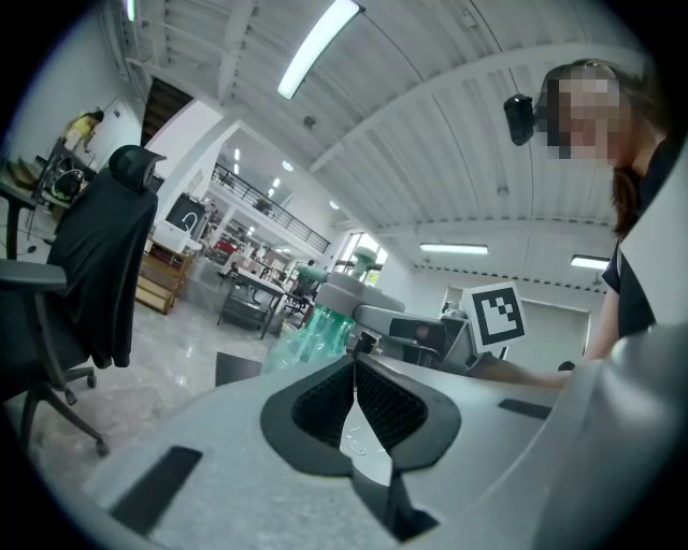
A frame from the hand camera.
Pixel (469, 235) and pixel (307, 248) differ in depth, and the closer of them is pixel (469, 235).
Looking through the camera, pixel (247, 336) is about 2.0 m away.
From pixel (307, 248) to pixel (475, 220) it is 3.9 m.
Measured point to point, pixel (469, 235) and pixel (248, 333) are 3.7 m apart.
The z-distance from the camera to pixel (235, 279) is 2.0 m.
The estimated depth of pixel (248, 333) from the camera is 2.1 m.
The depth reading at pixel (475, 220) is 2.0 m.
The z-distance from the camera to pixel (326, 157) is 2.0 m.
